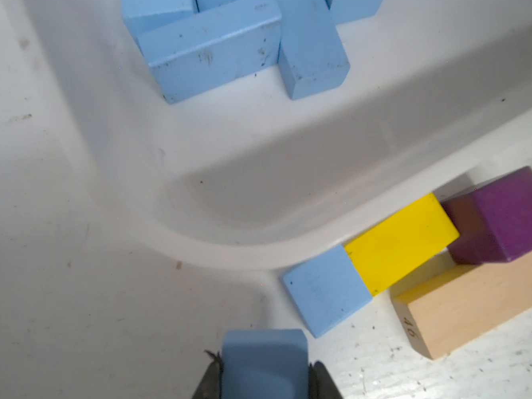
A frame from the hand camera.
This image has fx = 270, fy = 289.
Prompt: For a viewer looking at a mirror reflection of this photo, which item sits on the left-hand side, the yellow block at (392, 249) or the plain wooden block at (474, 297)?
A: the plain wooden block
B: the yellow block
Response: A: the plain wooden block

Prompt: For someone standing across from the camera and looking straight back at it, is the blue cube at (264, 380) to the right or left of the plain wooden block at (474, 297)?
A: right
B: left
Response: A: right

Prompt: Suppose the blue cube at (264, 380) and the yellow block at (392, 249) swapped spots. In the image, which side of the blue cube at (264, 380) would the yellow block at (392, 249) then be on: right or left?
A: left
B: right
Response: A: left

